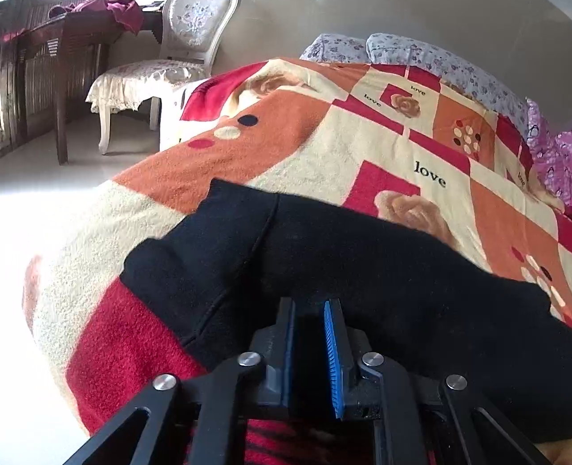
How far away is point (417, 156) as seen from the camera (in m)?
0.374

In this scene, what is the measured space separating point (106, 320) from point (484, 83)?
1.320 m

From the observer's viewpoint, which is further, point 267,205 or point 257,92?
point 257,92

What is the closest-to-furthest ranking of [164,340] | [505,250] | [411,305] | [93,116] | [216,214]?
1. [164,340]
2. [411,305]
3. [216,214]
4. [505,250]
5. [93,116]

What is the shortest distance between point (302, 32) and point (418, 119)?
0.937 meters

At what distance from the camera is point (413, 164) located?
14.34 inches

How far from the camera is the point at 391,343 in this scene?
4.94 inches

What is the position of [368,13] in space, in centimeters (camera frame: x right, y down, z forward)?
(39.1, -113.1, 101.7)

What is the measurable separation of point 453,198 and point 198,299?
1.185 ft

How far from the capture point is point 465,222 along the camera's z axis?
0.303 m

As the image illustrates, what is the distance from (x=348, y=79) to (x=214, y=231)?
0.773 m

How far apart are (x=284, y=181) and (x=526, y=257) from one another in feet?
1.197

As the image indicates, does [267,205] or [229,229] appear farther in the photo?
[267,205]

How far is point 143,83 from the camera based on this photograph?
912 mm

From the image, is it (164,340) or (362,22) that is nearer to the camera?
(164,340)

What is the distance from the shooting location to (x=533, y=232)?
13.01 inches

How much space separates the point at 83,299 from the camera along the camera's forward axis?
11.7 centimetres

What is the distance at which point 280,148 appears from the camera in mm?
324

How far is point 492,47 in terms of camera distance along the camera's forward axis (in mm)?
857

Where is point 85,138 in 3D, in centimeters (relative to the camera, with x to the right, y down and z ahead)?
(-128.0, -60.1, 131.1)

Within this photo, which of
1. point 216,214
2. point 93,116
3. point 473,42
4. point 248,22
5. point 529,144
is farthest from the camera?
point 93,116

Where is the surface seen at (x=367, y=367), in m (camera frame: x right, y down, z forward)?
(0.024, 0.040, 0.072)

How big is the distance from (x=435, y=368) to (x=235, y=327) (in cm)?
10.6
